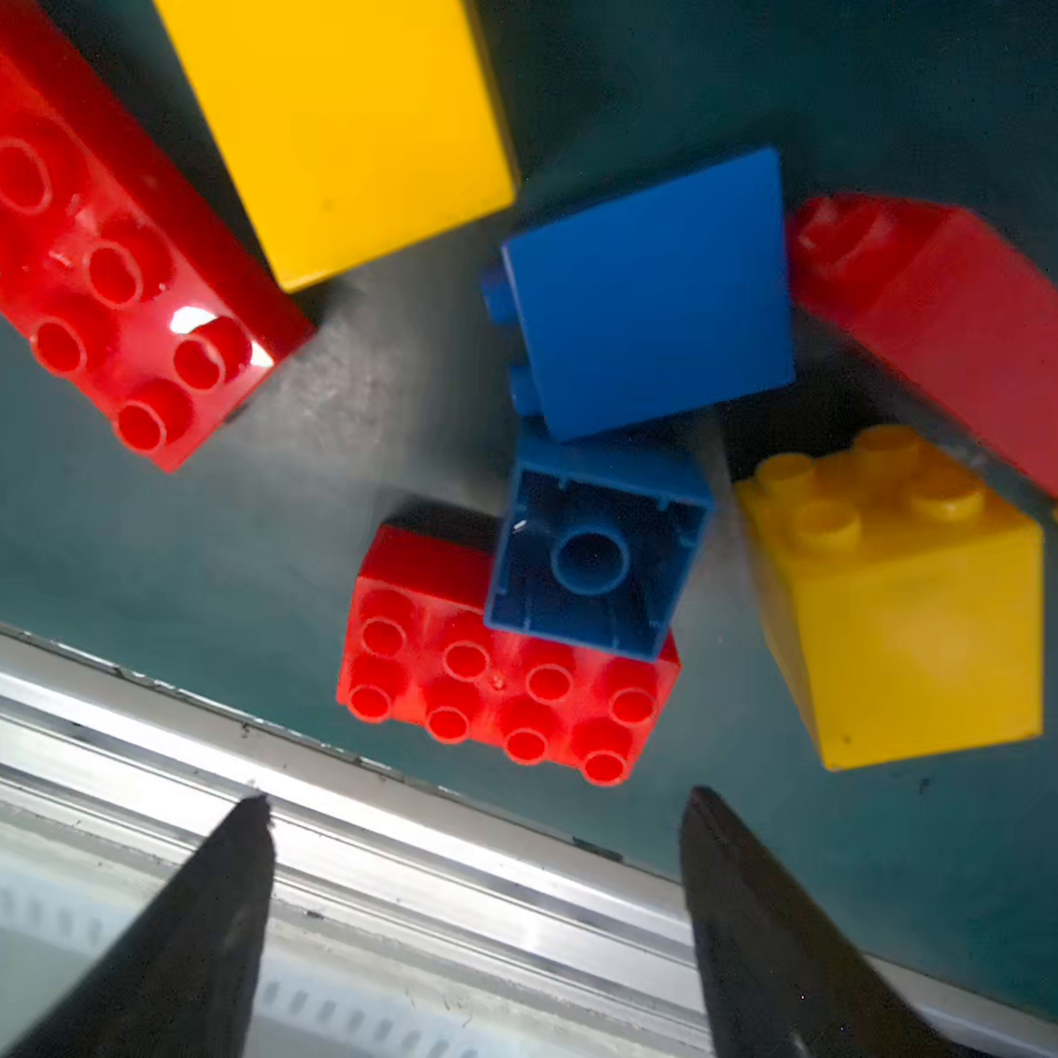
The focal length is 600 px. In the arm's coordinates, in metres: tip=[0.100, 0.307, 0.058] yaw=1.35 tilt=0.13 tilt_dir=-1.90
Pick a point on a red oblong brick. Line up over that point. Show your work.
Red oblong brick: pixel (506, 681)
Going straight down, the gripper lands at: (472, 700)
Offset right in the picture ≈ 0.007 m
Offset up in the picture ≈ 0.003 m
Picture right, in the arm's axes = (cos(yaw), sin(yaw)) = (cos(1.35), sin(1.35)) = (0.219, 0.976)
Picture up, in the arm's axes = (-sin(yaw), cos(yaw)) = (-0.976, 0.219)
Move = offset right × picture right + offset up × picture up = 0.007 × (0.219, 0.976) + 0.003 × (-0.976, 0.219) = (-0.001, 0.007) m
New position = tip + move = (0.100, 0.307) + (-0.001, 0.007) = (0.099, 0.314) m
Distance to move = √((-0.001)² + 0.007²) = 0.007 m
Lined up before the move (within 0.02 m)? 0.007 < 0.02, so yes
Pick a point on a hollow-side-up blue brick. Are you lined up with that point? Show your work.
Hollow-side-up blue brick: pixel (597, 549)
Going straight down, the gripper lands at: (472, 700)
Offset right in the picture ≈ 0.022 m
Offset up in the picture ≈ 0.032 m
Picture right, in the arm's axes = (cos(yaw), sin(yaw)) = (cos(1.35), sin(1.35)) = (0.219, 0.976)
Picture up, in the arm's axes = (-sin(yaw), cos(yaw)) = (-0.976, 0.219)
Move = offset right × picture right + offset up × picture up = 0.022 × (0.219, 0.976) + 0.032 × (-0.976, 0.219) = (-0.026, 0.028) m
New position = tip + move = (0.100, 0.307) + (-0.026, 0.028) = (0.074, 0.335) m
Distance to move = √((-0.026)² + 0.028²) = 0.038 m
Lined up (within 0.02 m)? 0.038 ≥ 0.02, so no
